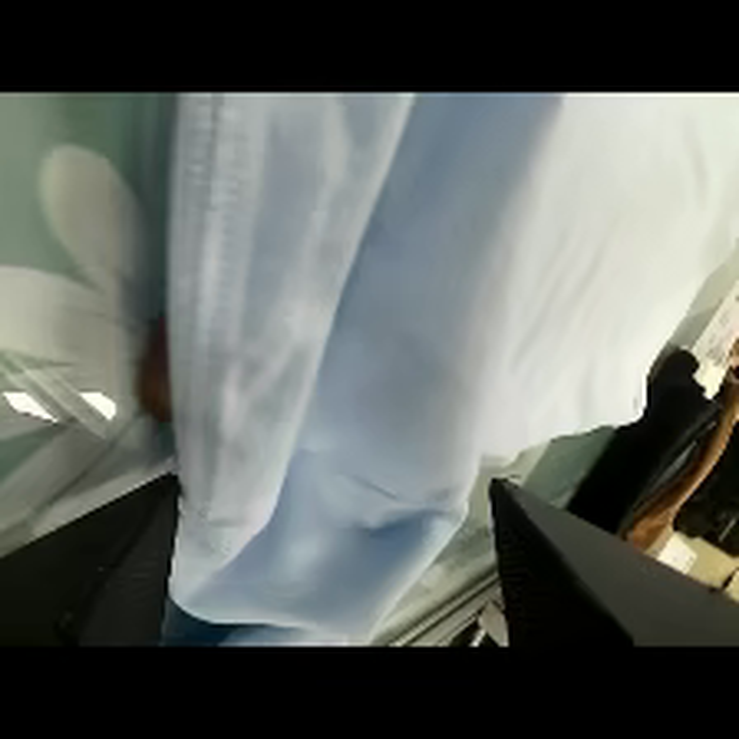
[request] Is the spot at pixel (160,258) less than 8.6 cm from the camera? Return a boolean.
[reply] false
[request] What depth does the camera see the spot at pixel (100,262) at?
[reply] Approximately 12.7 cm.
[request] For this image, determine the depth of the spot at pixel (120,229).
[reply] The spot at pixel (120,229) sits about 12.7 cm away.
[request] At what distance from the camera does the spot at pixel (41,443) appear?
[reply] Roughly 13.8 cm.
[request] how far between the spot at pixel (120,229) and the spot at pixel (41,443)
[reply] ~4.1 cm
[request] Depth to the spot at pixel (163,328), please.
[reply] Maybe 14.6 cm.
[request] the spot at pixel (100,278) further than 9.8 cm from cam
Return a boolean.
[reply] true
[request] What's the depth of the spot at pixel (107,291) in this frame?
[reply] The depth is 13.1 cm.
